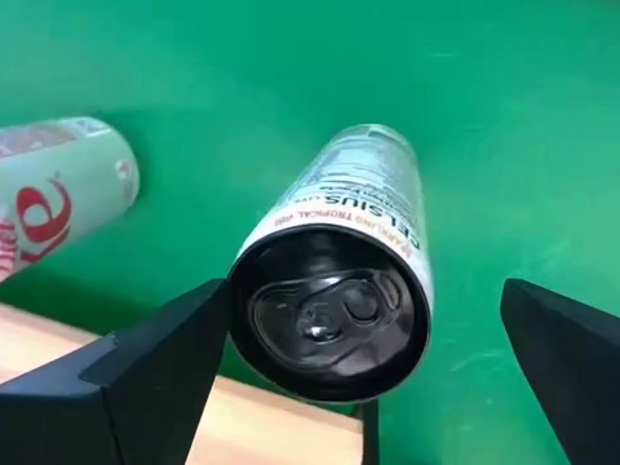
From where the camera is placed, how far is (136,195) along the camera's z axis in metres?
0.268

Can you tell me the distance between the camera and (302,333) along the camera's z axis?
0.117 m

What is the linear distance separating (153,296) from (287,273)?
223 mm

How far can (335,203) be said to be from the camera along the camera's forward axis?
115mm

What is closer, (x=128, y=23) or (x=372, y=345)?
(x=372, y=345)

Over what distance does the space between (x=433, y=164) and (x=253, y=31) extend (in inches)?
4.82

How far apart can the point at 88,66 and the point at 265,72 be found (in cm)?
10.5

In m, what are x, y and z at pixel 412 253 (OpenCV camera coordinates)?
(0.027, 0.006, 0.109)

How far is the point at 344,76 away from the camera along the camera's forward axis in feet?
0.751

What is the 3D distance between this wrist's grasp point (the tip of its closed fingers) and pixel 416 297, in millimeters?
10

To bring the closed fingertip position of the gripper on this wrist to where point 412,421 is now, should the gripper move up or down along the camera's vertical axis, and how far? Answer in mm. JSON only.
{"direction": "down", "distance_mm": 125}

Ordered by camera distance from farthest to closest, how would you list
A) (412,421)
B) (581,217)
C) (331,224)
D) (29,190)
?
1. (412,421)
2. (581,217)
3. (29,190)
4. (331,224)

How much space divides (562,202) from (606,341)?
19.5cm

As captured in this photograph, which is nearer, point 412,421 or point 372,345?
point 372,345

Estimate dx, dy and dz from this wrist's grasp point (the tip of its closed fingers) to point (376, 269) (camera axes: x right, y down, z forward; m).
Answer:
(0.000, -0.009, 0.001)

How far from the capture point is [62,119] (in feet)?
0.772

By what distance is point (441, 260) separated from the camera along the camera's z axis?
261mm

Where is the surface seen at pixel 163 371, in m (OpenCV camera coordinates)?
(-0.026, 0.024, 0.076)

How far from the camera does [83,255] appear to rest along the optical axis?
0.304 m

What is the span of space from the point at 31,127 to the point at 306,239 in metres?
0.177

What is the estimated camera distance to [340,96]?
23.3 cm

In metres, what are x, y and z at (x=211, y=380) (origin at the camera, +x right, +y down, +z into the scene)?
(-0.022, 0.034, 0.097)

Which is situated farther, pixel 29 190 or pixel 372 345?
pixel 29 190

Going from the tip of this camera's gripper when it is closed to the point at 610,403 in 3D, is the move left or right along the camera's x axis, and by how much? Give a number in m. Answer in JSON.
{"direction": "right", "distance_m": 0.034}

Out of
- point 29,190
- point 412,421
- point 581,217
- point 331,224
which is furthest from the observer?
point 412,421

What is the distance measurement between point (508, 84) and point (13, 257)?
0.812ft

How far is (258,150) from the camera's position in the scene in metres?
0.253
